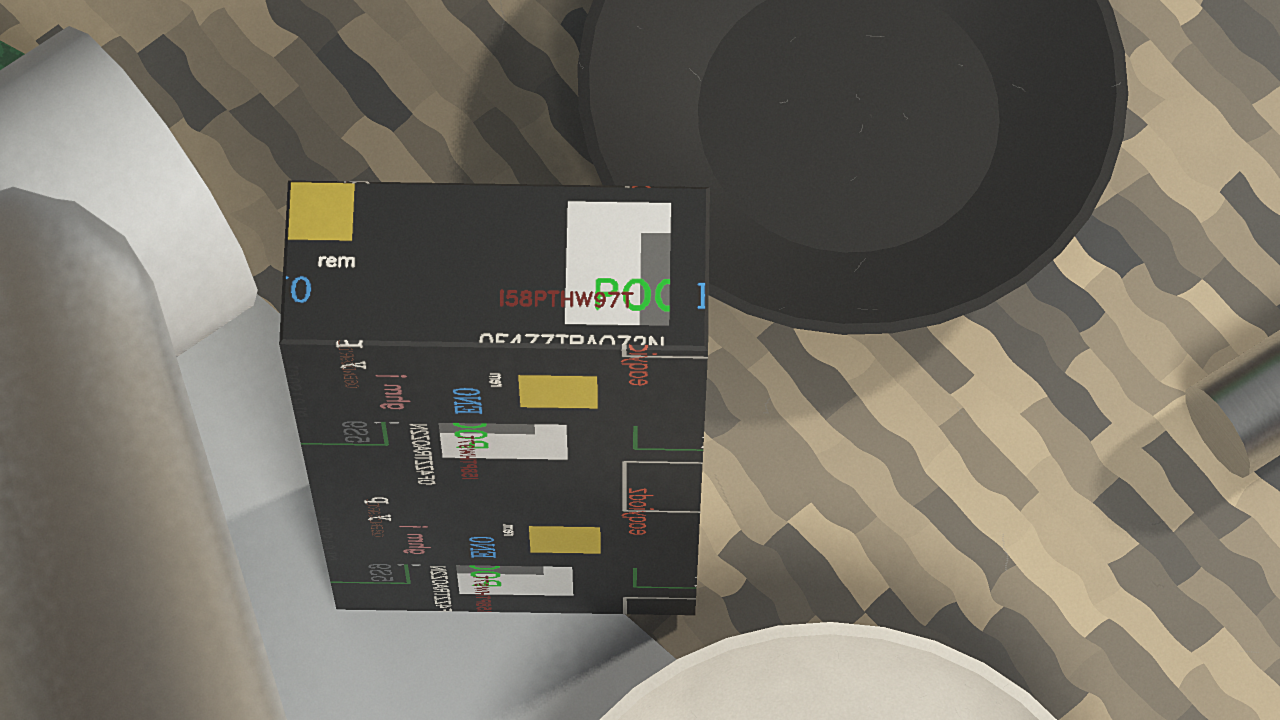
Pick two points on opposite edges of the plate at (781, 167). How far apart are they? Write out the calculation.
Actual size: about 13.2 cm
Edges: (595, 167), (1113, 167)
Size in the image = 1113 - 595 = 518 px
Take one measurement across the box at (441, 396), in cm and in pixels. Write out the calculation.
Actual size: about 8.9 cm
Edges: (290, 394), (705, 401)
Size in the image = sqrt((705 - 290)^2 + (401 - 394)^2) = 415 px
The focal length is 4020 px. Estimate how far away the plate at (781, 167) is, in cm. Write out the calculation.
Depth = focal length * actual size / size in the image = 4020 * 13.2 / 518 = 102.4 cm
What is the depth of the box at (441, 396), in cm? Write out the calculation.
Depth = focal length * actual size / size in the image = 4020 * 8.9 / 415 = 86.2 cm
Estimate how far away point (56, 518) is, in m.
0.608
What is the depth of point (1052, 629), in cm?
100.1
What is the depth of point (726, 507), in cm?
101.3
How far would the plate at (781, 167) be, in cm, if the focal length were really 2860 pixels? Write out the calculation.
Depth = focal length * actual size / size in the image = 2860 * 13.2 / 518 = 72.9 cm
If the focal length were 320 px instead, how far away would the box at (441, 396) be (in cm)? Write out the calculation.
Depth = focal length * actual size / size in the image = 320 * 8.9 / 415 = 6.9 cm
